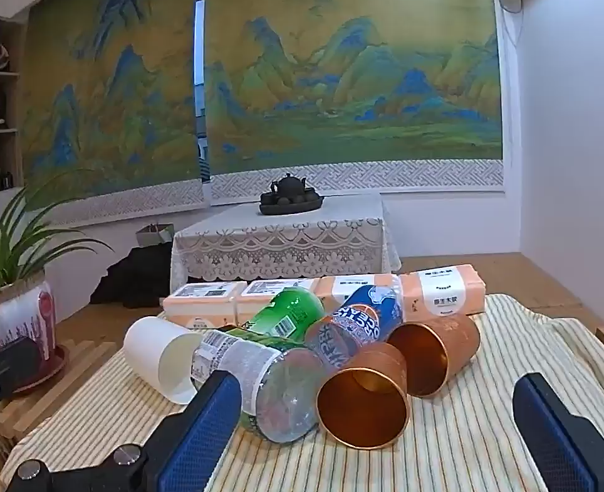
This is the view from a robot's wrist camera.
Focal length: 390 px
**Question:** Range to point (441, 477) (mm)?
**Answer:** About 229 mm

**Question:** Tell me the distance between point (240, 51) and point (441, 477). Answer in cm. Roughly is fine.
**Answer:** About 196 cm

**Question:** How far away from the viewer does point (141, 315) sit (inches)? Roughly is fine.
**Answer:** About 58 in

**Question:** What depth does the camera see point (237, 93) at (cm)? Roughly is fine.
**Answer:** About 182 cm

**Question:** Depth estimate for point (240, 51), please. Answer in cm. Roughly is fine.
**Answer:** About 176 cm

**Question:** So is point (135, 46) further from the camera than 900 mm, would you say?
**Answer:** Yes

